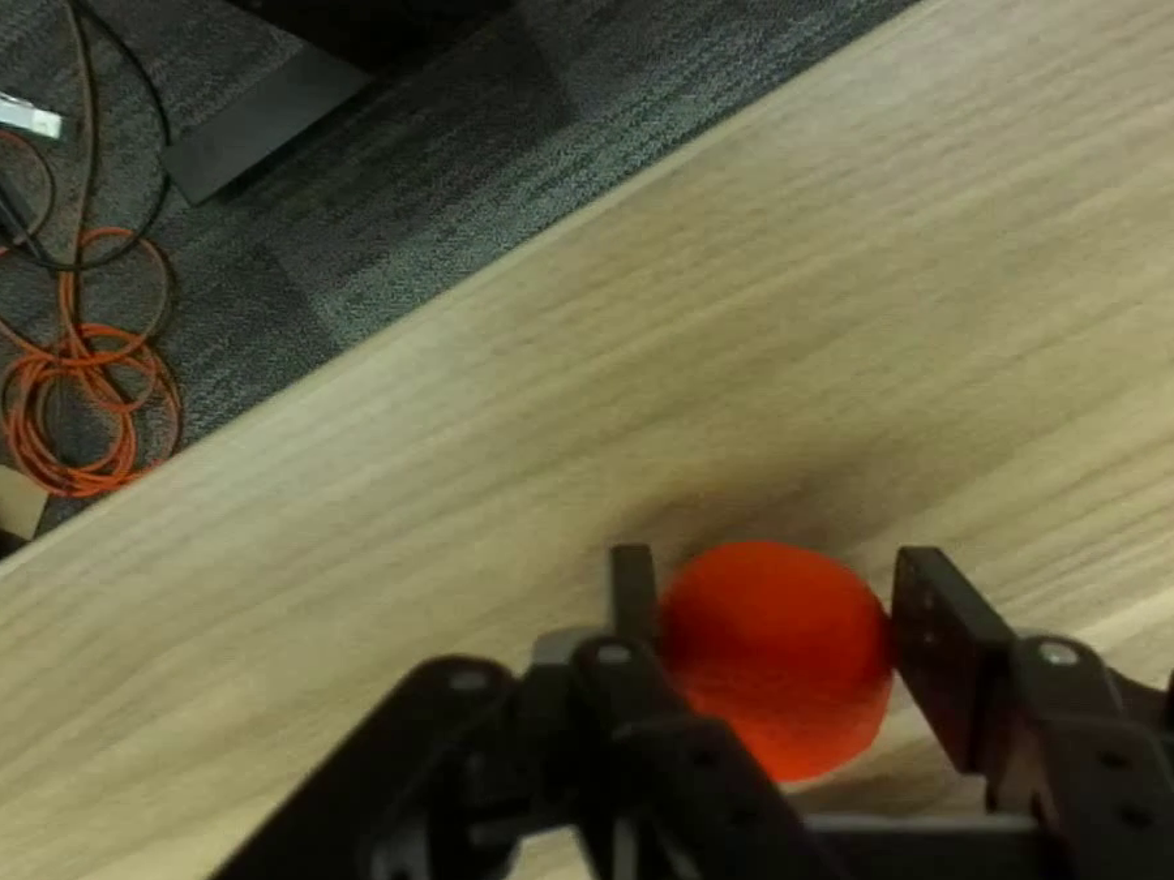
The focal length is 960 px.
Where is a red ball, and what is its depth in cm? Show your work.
Position in the image: (783, 651)
Edges: (689, 561), (876, 733)
Size in the image = sqrt((876 - 689)^2 + (733 - 561)^2) = 254 px
Real size ≈ 4.4 cm
Depth = focal length * real size / size in the image = 960 * 4.4 / 254 = 16.6 cm
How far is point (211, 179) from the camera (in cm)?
114.1
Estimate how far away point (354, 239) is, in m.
1.228
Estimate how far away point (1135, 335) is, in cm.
18.0
